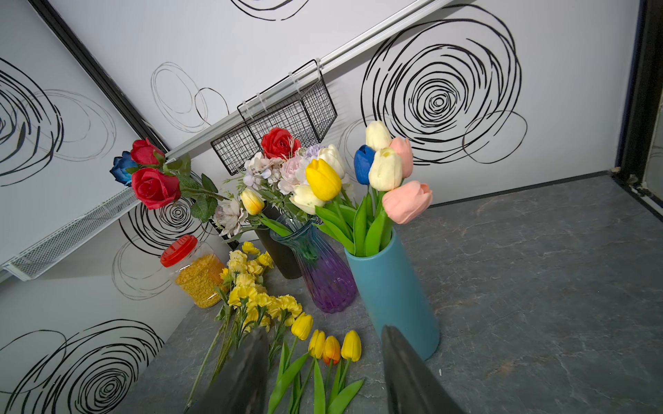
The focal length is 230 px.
Prompt: Would a student be correct in claiming the camera is closer to the leaf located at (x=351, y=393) than to the bloom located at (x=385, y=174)?
Response: No

Prompt: If the photo were read like a map with north at the top, which of the vase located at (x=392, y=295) or the bloom would be further north?
Response: The bloom

Prompt: In a depth visualization where nearer surfaces are drawn brighter, which would appear darker, the bloom or the leaf?
Response: The leaf

Prompt: If a tool sits on the right side of the vase in the camera's view and pushes it sideways, will the vase move away from the gripper?
Response: No

